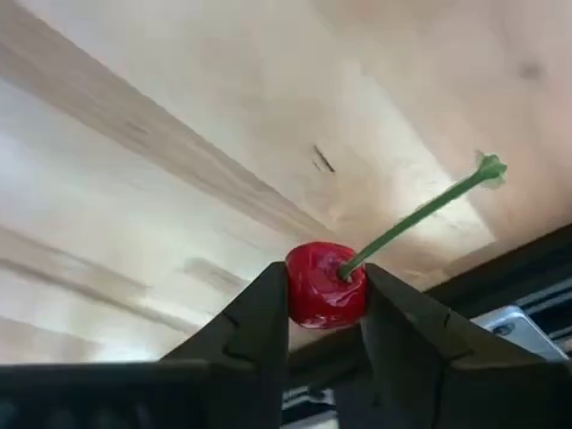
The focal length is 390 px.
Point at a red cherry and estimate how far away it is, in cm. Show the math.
Location: (325, 298)
Edge pixels: (324, 243), (329, 328)
Size in pixels = √((329 - 324)² + (328 - 243)²) = 85 px
Physical size ≈ 2.1 cm
Depth = focal length · physical size / size in pixels = 390 · 2.1 / 85 = 9.6 cm
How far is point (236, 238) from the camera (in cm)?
14.1
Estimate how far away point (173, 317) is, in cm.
17.8
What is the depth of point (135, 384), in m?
0.035
